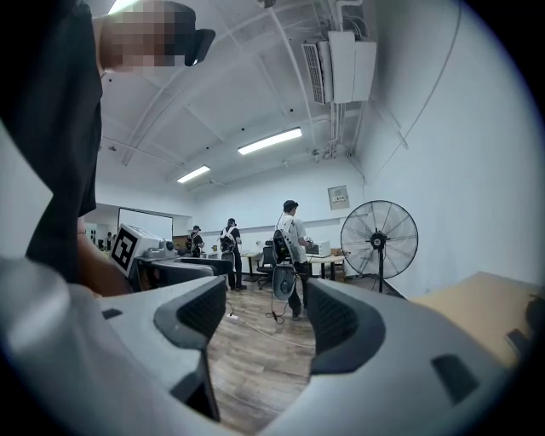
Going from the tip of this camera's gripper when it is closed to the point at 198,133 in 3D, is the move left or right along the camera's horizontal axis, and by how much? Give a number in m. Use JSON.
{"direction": "left", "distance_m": 1.480}

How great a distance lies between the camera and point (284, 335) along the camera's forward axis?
1.185 m

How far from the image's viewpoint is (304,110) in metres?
2.003

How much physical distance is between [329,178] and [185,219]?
542.8cm

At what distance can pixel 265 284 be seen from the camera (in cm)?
296.4

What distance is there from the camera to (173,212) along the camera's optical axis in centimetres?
402.1

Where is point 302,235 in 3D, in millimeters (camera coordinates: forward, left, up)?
(1671, -507, -245)

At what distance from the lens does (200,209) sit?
15.766ft

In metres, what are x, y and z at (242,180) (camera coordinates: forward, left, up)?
(4.099, 0.746, 1.226)

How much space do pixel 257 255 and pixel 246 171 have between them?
2426 millimetres

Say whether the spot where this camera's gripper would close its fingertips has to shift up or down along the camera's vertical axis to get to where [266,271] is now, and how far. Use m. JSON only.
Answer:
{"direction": "down", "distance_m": 1.225}

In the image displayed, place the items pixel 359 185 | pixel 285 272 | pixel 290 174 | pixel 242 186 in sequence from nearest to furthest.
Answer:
pixel 285 272
pixel 359 185
pixel 290 174
pixel 242 186

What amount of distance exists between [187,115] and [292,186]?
2.976 meters

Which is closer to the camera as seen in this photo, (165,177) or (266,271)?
(266,271)

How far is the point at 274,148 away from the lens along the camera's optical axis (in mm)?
3049

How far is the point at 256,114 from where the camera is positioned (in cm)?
213.3

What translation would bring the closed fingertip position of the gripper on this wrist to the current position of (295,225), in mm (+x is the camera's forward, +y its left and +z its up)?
(1570, -408, -53)

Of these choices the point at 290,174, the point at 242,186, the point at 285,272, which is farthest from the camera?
the point at 242,186

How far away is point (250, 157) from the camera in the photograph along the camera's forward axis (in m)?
3.369

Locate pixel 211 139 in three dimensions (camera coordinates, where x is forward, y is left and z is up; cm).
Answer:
(264.0, 126.0, 185.1)

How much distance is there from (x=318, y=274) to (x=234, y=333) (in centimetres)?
246.4

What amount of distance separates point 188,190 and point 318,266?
17.256ft

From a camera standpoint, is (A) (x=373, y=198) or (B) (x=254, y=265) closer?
(A) (x=373, y=198)

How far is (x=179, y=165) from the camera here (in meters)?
3.234

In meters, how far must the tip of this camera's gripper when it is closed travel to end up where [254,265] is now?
3.824

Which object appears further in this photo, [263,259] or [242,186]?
[242,186]

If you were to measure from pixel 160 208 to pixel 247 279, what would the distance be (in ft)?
11.878
